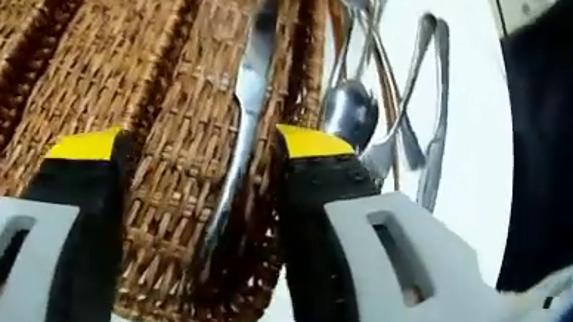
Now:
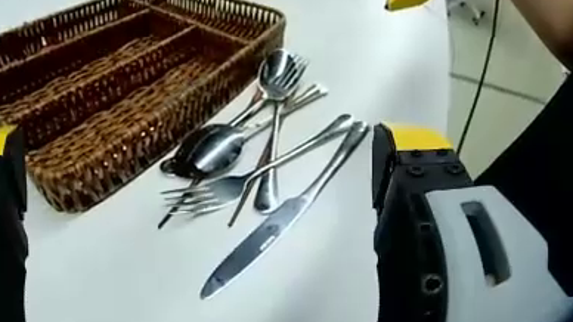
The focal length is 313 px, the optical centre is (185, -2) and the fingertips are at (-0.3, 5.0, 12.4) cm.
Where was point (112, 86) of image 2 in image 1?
[167, 74]
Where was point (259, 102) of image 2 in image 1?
[346, 21]
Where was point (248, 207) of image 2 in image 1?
[404, 170]
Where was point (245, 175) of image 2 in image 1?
[385, 135]
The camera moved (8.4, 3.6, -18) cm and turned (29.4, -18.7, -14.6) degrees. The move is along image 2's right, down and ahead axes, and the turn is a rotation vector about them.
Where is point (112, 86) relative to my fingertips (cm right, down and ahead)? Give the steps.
Match in image 1: (167, 74)
Lens distortion: small
With the camera's turn undone = (167, 74) rotated by (-29.4, 18.7, 14.6) degrees = (232, 301)
Shift in y = 301 - 86 = 215 px
Pixels from centre = 301 - (-2) = 303 px
Depth = (focal length · move down - pixels from centre · move ahead) / shift = (313 · 3.6 - 303 · (-18)) / 215 = (1126.8 - (-5454)) / 215 = 6580.8 / 215 = 30.6 cm
Right of the camera ≈ -7.5 cm
Down from the camera ≈ 9.1 cm
Offset = (right, down, depth) - fingertips = (-7.5, 9.1, 30.6) - (-0.3, 5.0, 12.4) = (-7.2, 4.1, 18.2) cm
Between the fingers? no
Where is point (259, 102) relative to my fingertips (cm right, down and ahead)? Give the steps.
Match in image 1: (346, 21)
Lens distortion: significant, but it mostly cancels in the depth
With the camera's turn undone = (346, 21) rotated by (-29.4, 18.7, 14.6) degrees = (544, 341)
Shift in x = 544 - 259 = 285 px
Pixels from centre = 544 - 185 = 359 px
Depth = (focal length · move right - pixels from centre · move ahead) / shift = (313 · 8.4 - 359 · (-18)) / 285 = (2629.2 - (-6462)) / 285 = 9091.2 / 285 = 31.9 cm
Right of the camera ≈ 7.9 cm
Down from the camera ≈ 11.3 cm
Offset = (right, down, depth) - fingertips = (7.9, 11.3, 31.9) - (-0.3, 5.0, 12.4) = (8.2, 6.3, 19.5) cm
Between the fingers? no
